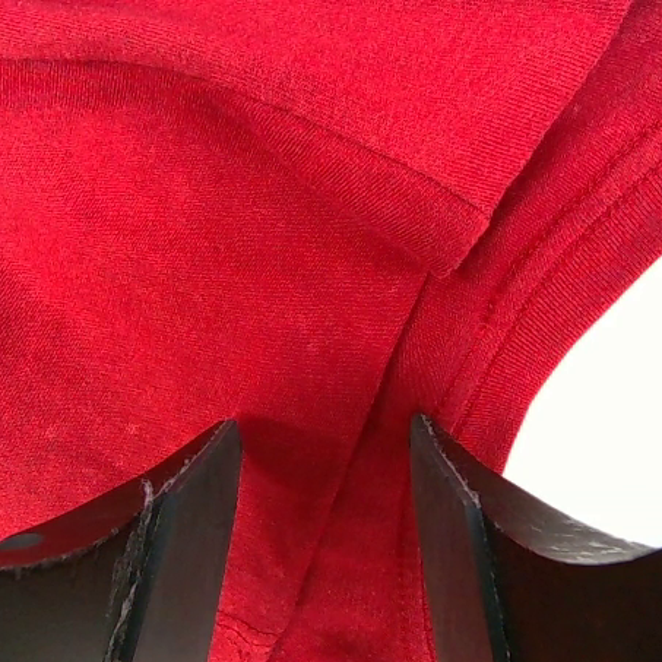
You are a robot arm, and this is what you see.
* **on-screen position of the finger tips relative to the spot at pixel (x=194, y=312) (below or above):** below
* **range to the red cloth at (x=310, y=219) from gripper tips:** 2.1 inches
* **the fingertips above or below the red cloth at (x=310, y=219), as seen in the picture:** below
